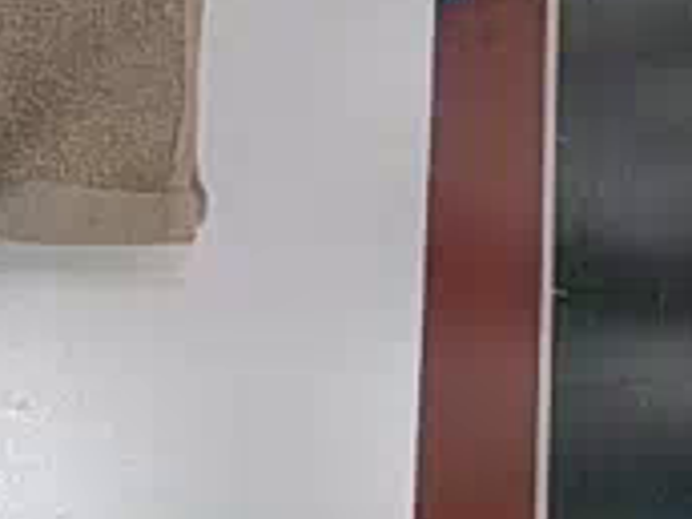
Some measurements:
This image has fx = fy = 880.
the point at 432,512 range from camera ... 2.2 metres
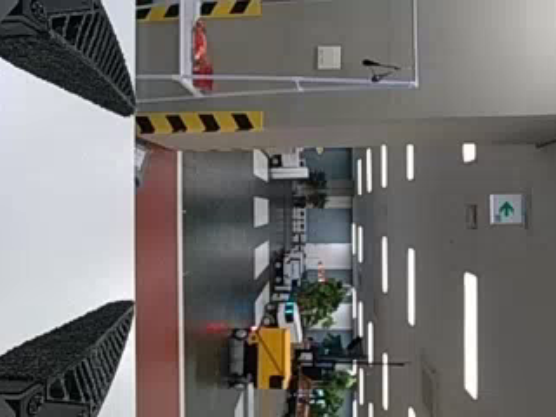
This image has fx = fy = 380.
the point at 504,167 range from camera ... 3.1 metres
